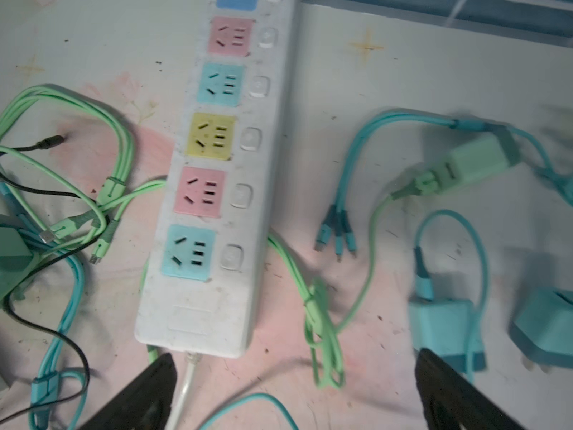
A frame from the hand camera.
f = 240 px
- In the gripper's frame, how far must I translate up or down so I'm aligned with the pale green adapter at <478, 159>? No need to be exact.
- Up by 5 cm
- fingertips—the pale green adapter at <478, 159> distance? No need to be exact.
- About 18 cm
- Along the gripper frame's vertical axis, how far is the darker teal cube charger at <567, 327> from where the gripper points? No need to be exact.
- Down by 4 cm
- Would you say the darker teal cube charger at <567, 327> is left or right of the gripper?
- Right
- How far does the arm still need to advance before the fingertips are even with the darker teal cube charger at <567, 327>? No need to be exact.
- About 5 cm
